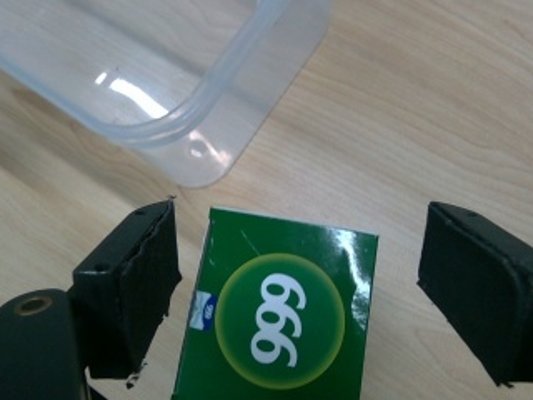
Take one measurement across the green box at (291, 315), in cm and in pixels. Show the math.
True span ~ 7.2 cm
Edge pixels: (193, 303), (367, 325)
Span in the image = sqrt((367 - 193)**2 + (325 - 303)**2) = 175 px
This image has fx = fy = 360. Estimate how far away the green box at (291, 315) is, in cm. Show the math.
Depth = focal length * true span / span in the image = 360 * 7.2 / 175 = 14.8 cm
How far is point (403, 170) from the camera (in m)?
0.24
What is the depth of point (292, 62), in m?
0.24
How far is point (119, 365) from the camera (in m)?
0.07
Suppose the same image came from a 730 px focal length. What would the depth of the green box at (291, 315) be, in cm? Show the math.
Depth = focal length * true span / span in the image = 730 * 7.2 / 175 = 30.0 cm
